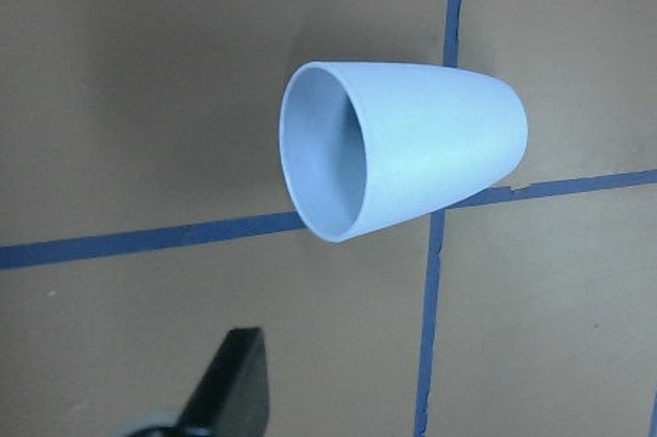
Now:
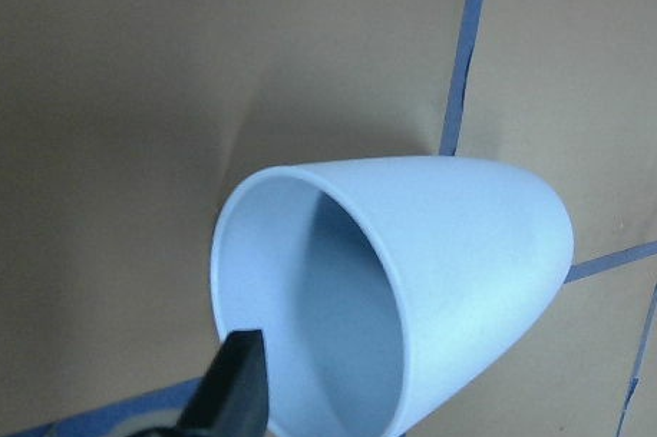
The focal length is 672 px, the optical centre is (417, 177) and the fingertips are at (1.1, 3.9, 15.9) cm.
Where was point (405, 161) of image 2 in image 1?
[395, 65]
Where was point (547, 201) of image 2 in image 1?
[506, 101]
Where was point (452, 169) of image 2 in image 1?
[428, 73]
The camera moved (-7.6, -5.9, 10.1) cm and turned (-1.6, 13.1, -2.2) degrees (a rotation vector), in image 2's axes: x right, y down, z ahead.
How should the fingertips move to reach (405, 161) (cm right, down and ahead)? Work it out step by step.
Match in image 1: (395, 65)
Lens distortion: small
With the camera's turn undone = (395, 65) rotated by (1.6, -13.1, 2.2) degrees = (242, 38)
Shift in x = 242 - 405 = -163 px
Pixels from centre = 242 - 417 = -175 px
Depth = (focal length × move right - pixels from centre × move ahead) / shift = (672 × (-7.6) - (-175) × 10.1) / (-163) = (-5107.2 - (-1767.5)) / (-163) = -3339.7 / (-163) = 20.5 cm
Right of the camera = (x - centre x) × depth / focal length = (405 - 417) × 20.5 / 672 = -0.4 cm
Down from the camera = (y - centre y) × depth / focal length = (161 - 177) × 20.5 / 672 = -0.5 cm
Offset = (right, down, depth) - fingertips = (-0.4, -0.5, 20.5) - (1.1, 3.9, 15.9) = (-1.5, -4.4, 4.6) cm
Is that point where the fingertips would close? no
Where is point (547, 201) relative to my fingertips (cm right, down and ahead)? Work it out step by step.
Match in image 1: (506, 101)
Lens distortion: small
With the camera's turn undone = (506, 101) rotated by (1.6, -13.1, 2.2) degrees = (355, 83)
Shift in x = 355 - 547 = -192 px
Pixels from centre = 355 - 417 = -62 px
Depth = (focal length × move right - pixels from centre × move ahead) / shift = (672 × (-7.6) - (-62) × 10.1) / (-192) = (-5107.2 - (-626.2)) / (-192) = -4481 / (-192) = 23.3 cm
Right of the camera = (x - centre x) × depth / focal length = (547 - 417) × 23.3 / 672 = 4.5 cm
Down from the camera = (y - centre y) × depth / focal length = (201 - 177) × 23.3 / 672 = 0.8 cm
Offset = (right, down, depth) - fingertips = (4.5, 0.8, 23.3) - (1.1, 3.9, 15.9) = (3.4, -3.1, 7.4) cm
Is that point where the fingertips would close? no
